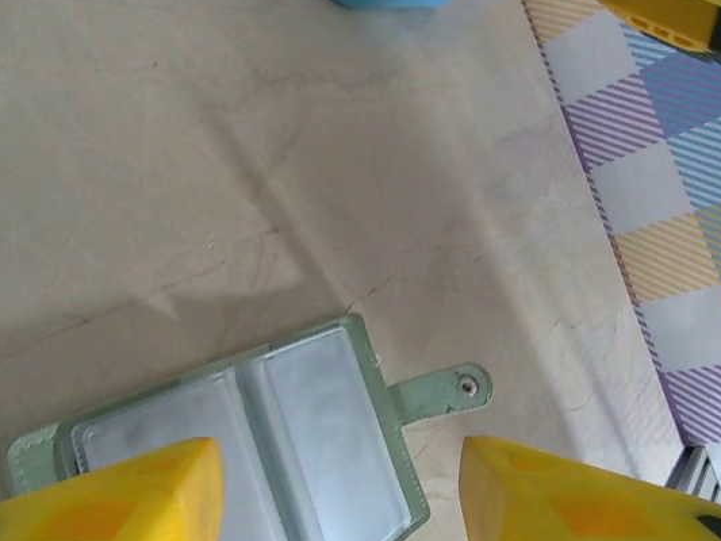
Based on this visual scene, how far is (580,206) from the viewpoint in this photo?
22.56 inches

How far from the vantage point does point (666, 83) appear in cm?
62.5

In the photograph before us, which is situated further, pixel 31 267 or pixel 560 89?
pixel 560 89

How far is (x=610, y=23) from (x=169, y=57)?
613mm

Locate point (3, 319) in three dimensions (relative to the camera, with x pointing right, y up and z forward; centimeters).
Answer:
(-10.8, -1.5, 15.4)

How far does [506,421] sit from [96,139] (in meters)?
0.283

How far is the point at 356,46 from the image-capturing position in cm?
34.3

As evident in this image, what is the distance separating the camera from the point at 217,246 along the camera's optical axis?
21.9 cm

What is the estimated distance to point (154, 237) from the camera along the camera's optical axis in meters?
0.199

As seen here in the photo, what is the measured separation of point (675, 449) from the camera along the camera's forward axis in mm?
568

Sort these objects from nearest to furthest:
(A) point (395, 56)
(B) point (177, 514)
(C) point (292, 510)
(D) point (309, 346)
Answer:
(B) point (177, 514)
(C) point (292, 510)
(D) point (309, 346)
(A) point (395, 56)

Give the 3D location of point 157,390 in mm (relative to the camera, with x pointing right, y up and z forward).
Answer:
(-68, -40, 176)

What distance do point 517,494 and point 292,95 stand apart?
0.252m

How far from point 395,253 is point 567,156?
0.372 meters

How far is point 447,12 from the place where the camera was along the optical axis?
470 mm

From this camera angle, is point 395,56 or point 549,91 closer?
point 395,56

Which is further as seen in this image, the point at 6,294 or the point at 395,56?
the point at 395,56

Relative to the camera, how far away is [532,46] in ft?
2.035

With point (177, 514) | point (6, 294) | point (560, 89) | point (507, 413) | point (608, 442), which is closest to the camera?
point (177, 514)

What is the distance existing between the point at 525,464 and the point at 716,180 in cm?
65.8

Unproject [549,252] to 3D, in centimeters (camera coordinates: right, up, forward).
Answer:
(16.7, 1.6, 47.7)

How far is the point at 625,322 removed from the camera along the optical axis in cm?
56.8
